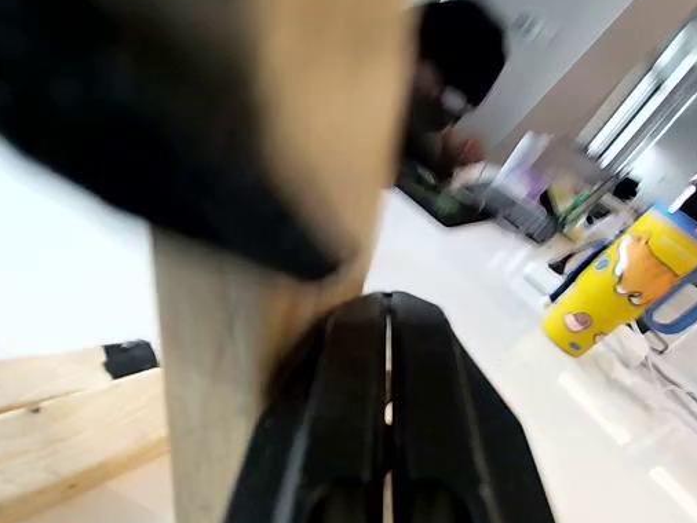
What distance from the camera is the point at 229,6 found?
54 mm

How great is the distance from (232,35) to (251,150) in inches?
0.55

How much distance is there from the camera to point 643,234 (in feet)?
1.332

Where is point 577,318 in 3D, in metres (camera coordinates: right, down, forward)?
(0.256, 0.064, 0.450)

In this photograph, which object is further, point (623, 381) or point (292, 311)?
point (623, 381)

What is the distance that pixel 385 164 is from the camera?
0.093 meters

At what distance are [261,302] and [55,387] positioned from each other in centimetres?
15.6

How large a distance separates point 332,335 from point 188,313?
0.025 m

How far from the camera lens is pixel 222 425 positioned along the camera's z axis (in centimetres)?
8.0

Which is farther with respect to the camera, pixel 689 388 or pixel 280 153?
pixel 689 388

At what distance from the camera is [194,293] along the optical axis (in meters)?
0.071

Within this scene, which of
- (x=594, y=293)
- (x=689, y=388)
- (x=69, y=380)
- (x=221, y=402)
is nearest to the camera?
(x=221, y=402)

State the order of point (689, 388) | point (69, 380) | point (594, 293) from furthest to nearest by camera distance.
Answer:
point (689, 388), point (594, 293), point (69, 380)

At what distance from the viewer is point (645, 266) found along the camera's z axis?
0.399m

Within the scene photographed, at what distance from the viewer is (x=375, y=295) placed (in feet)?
0.302

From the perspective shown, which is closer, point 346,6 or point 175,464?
point 346,6

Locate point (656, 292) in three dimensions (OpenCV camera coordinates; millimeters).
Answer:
(307, 31, 399)

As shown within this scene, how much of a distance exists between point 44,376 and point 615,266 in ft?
1.551

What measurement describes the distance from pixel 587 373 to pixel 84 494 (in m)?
0.469

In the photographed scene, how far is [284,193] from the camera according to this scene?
0.221 ft

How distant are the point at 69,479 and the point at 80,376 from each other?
4.5cm

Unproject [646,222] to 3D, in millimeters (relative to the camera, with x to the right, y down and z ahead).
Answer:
(303, -40, 412)

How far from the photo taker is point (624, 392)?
45.2 centimetres
